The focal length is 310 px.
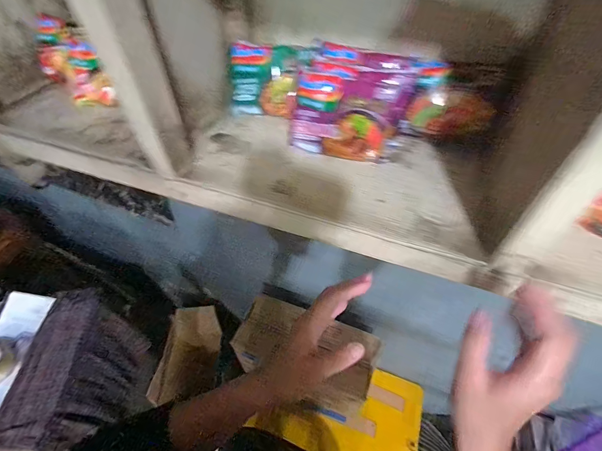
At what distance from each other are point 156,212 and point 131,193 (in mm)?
103

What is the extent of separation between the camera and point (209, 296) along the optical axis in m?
1.413

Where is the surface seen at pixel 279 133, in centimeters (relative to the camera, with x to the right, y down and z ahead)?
(-3.0, -13.2, 44.2)

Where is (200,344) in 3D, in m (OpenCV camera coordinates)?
(-0.466, 0.549, 1.415)

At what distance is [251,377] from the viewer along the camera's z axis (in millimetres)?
1022

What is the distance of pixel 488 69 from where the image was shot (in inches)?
14.35

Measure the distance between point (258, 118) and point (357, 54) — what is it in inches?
6.70

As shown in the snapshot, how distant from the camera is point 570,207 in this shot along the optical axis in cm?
22.7

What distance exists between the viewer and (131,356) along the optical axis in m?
1.045

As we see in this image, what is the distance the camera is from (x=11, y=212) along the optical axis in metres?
1.260

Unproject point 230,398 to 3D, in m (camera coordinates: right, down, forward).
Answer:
(-0.230, 0.567, 1.004)

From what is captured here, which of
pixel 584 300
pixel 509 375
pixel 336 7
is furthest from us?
pixel 336 7

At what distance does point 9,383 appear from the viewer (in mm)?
779

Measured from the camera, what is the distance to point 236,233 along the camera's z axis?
1288 millimetres

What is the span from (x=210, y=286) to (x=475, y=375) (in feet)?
4.200

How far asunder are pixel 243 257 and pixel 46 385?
2.429 ft

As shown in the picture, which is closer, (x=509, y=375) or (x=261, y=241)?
(x=509, y=375)

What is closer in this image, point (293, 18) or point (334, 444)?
point (293, 18)

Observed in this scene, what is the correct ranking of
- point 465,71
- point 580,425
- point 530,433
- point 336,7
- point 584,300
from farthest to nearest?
point 530,433
point 580,425
point 336,7
point 465,71
point 584,300

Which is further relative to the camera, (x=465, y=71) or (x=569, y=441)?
(x=569, y=441)

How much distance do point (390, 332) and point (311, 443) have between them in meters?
0.577

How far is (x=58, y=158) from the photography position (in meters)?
0.608

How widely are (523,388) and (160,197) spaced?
1.096 meters
